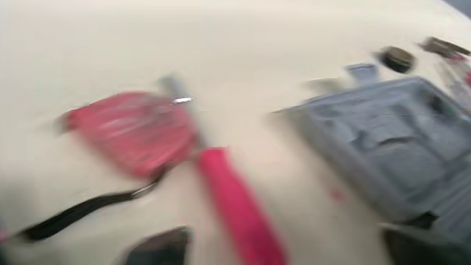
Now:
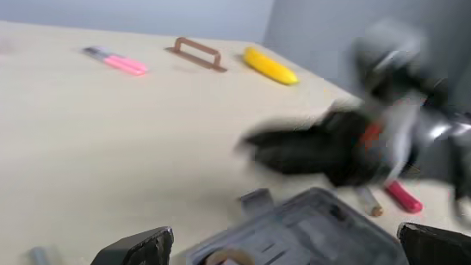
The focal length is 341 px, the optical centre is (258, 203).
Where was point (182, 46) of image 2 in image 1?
out of view
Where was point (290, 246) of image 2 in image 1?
[393, 120]
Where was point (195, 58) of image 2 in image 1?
out of view
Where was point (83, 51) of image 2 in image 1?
out of view
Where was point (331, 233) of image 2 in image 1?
[432, 119]
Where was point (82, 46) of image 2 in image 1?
out of view
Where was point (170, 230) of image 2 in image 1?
on the gripper
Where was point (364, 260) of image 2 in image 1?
[464, 147]
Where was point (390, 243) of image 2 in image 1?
out of view
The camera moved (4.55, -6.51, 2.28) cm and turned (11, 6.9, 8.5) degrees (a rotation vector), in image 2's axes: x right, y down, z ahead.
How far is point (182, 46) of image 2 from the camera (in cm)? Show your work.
Match in image 1: out of view, so can't triangulate
Depth by eye ≈ 72.8 cm
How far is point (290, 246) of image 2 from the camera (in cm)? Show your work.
Match in image 1: (393, 120)
Lens distortion: small
Corrected for the turn = (393, 120) rotated by (-11, -6.9, -8.5) degrees = (336, 174)
Parallax in y = 174 - 246 = -72 px
Pixels from centre = 174 - 203 = -29 px
Depth = (focal length · move down - pixels from centre · move ahead) / parallax = (341 · (-6.51) - (-29) · 2.28) / (-72) = (-2219.91 - (-66.12)) / (-72) = -2153.79 / (-72) = 29.9 cm
